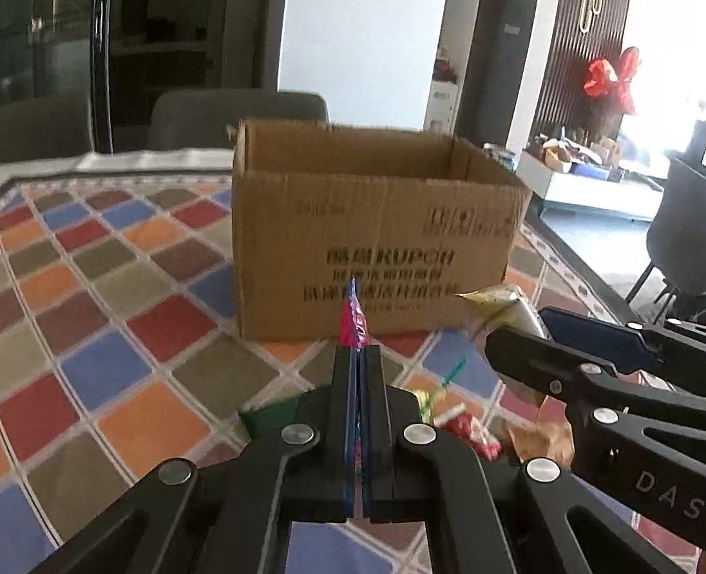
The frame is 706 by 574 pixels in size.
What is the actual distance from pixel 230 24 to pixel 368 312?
4.971ft

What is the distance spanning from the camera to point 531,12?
86.18 inches

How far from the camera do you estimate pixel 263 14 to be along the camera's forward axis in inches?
45.16

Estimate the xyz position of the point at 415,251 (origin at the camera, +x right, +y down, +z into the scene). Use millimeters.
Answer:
(47, -26, 294)

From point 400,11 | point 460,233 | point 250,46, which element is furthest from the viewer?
point 250,46

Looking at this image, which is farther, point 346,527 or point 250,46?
point 250,46

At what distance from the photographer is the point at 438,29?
1.257 meters

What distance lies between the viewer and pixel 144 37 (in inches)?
100.67

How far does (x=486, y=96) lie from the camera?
306.0 cm

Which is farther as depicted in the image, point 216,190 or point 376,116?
point 376,116

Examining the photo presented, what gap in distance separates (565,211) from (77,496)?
2916 mm

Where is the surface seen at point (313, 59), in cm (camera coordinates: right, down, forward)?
(-14.6, -81.5, 125.8)

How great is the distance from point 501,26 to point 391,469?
142.33 inches

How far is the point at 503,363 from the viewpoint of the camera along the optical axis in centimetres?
13.8

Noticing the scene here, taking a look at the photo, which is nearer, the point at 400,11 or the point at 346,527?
the point at 346,527

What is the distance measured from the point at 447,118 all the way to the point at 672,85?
2.174 metres

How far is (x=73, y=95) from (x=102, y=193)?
1.333ft

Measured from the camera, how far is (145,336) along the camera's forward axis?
314 millimetres

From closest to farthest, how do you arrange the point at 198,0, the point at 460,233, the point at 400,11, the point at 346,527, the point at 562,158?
the point at 346,527 < the point at 460,233 < the point at 400,11 < the point at 562,158 < the point at 198,0

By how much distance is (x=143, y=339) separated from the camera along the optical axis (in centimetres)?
30.9

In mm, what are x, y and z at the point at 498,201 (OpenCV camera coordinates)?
(110, -63, 282)

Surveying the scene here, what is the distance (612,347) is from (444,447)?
104 millimetres

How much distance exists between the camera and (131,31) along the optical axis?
249.9 centimetres
